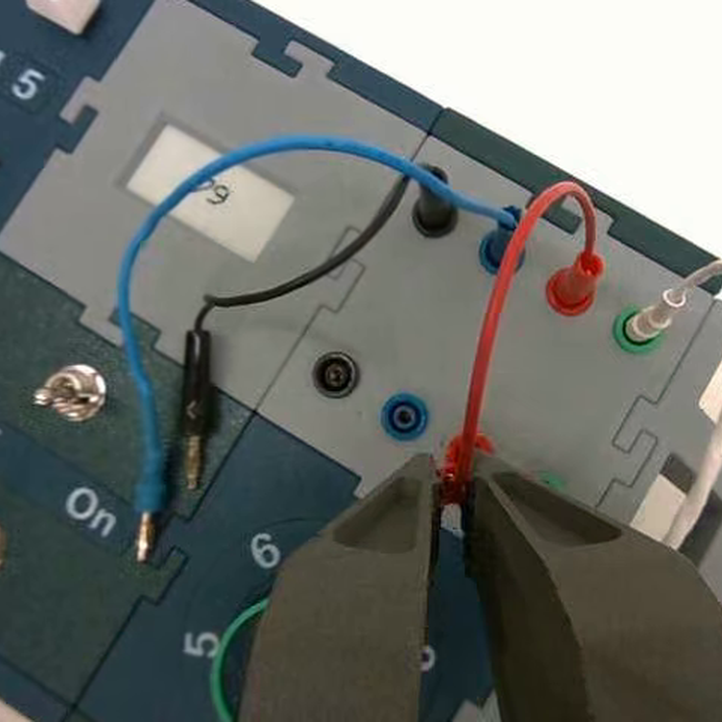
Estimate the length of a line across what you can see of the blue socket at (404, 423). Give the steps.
Actual size ≈ 1.4 cm
Endpoints: (404, 393), (404, 441)
Size in the image = 441 − 393 = 48 px
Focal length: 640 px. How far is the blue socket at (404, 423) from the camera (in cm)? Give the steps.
Depth = focal length × actual size / size in the image = 640 × 1.4 / 48 = 18.7 cm
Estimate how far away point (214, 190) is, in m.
0.199
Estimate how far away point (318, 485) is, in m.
0.187
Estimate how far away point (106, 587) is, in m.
0.186
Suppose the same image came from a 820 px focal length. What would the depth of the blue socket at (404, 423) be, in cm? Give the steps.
Depth = focal length × actual size / size in the image = 820 × 1.4 / 48 = 23.9 cm
